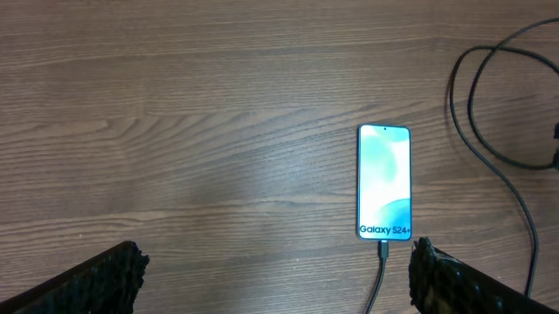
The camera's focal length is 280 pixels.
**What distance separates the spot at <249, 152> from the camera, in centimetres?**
It's about 38.6 cm away.

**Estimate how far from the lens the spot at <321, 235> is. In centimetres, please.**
Depth: 38.0 cm.

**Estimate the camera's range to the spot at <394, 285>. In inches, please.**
It's roughly 15.0 in from the lens.

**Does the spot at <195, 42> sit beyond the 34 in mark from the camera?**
no

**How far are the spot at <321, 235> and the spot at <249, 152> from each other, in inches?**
roughly 5.8 in

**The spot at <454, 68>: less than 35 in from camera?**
yes

